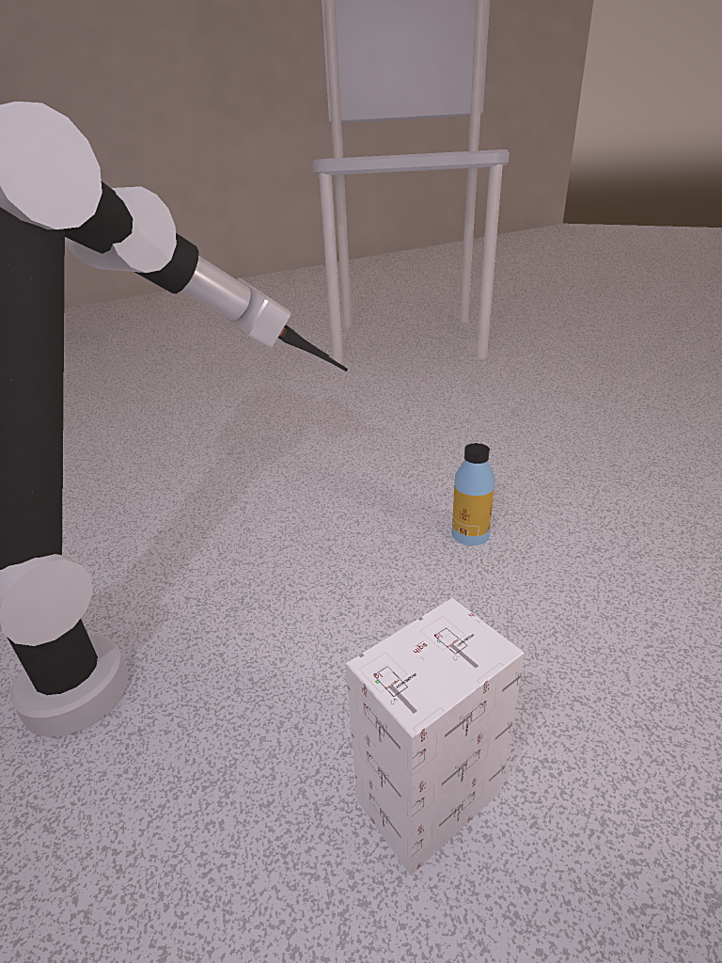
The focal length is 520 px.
Pick the farther one: the box at (431,727) or the bottle at (473,497).

The bottle.

Measure the straight-line distance from the point at (151,890) to the box at (431,727). (Unit: inches) Roughly is fine.

10 in.

Seen from the camera, which is farther off, the point at (134,643) or the point at (374,674)?

The point at (134,643).

